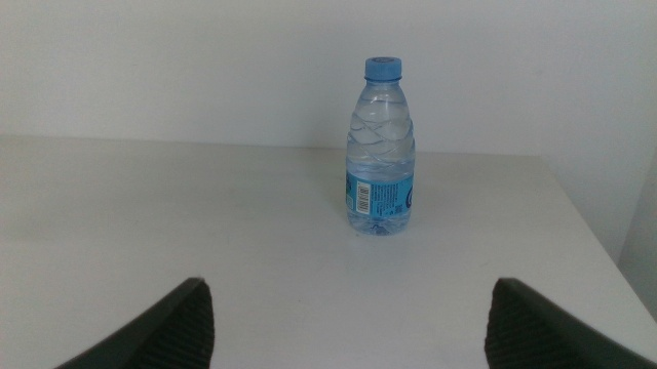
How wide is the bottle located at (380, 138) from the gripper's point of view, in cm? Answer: 6.1
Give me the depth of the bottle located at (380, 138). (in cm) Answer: 40.8
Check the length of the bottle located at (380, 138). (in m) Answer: 0.163
